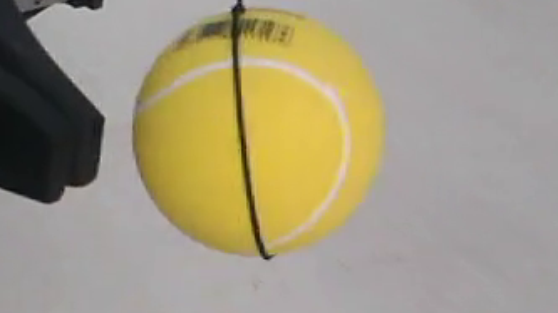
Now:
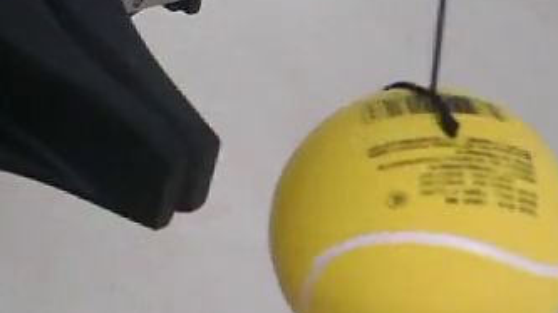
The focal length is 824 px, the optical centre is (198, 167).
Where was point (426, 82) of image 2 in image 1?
hidden
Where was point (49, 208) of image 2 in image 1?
out of view
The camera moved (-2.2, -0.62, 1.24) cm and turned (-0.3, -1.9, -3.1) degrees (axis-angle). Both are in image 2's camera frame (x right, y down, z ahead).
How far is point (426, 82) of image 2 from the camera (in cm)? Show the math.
Same point in image 1: hidden, so can't triangulate
Depth ≈ 52.2 cm
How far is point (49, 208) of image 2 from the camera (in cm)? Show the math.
Same point in image 1: out of view, so can't triangulate
Depth ≈ 41.6 cm
